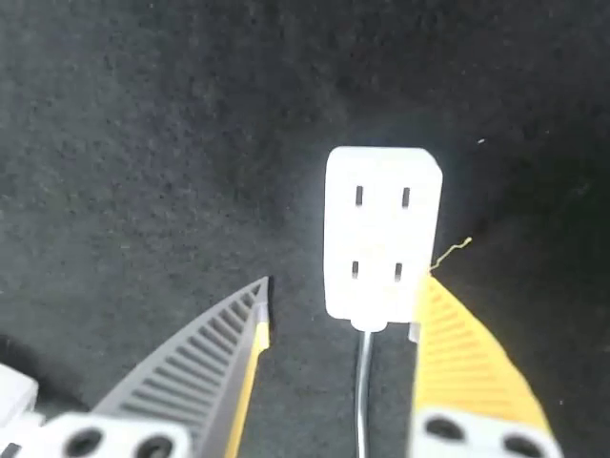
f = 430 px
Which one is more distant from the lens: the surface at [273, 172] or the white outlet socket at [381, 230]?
surface at [273, 172]
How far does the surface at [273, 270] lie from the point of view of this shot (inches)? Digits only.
6.0
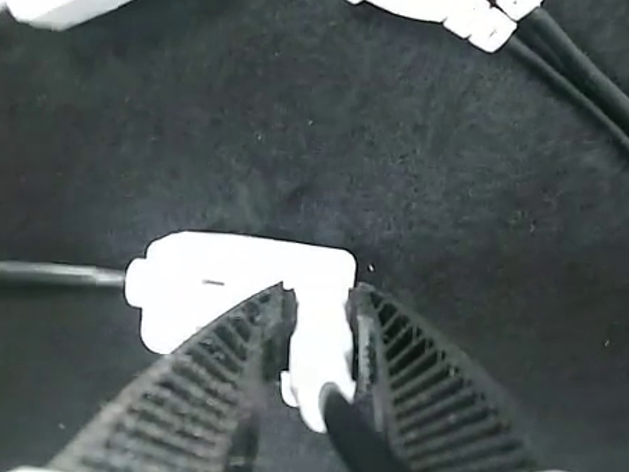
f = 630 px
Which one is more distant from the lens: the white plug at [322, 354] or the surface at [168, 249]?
surface at [168, 249]
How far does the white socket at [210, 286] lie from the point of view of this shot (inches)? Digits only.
6.0
